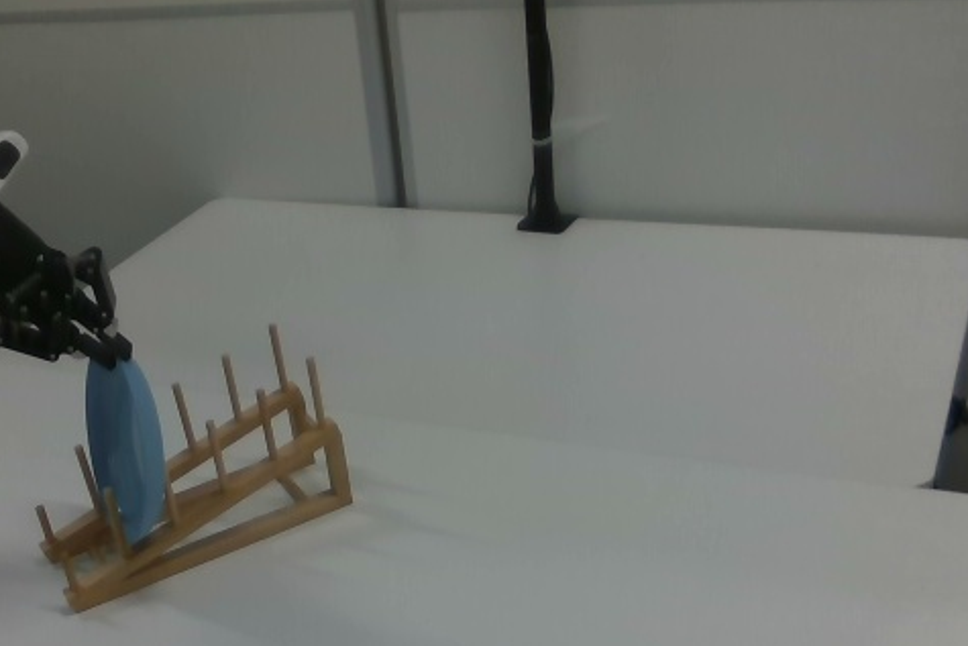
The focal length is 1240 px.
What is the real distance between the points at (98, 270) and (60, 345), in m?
0.094
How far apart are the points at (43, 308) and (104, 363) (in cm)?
7.9
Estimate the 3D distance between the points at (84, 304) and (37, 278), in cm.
5.0
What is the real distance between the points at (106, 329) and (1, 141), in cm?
18.5
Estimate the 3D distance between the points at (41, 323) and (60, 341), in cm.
2.8
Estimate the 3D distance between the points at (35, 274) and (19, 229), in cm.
4.1
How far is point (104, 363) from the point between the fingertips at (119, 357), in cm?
1.5
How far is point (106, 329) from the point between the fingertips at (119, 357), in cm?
4.0
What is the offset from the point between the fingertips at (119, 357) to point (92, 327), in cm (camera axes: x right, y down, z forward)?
-1.5, -2.3, -4.2
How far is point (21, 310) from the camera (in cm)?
108.3
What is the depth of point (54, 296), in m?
1.075
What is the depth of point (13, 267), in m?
1.039
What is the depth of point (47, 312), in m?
1.096
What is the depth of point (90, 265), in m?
1.064
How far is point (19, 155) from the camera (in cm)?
103.3
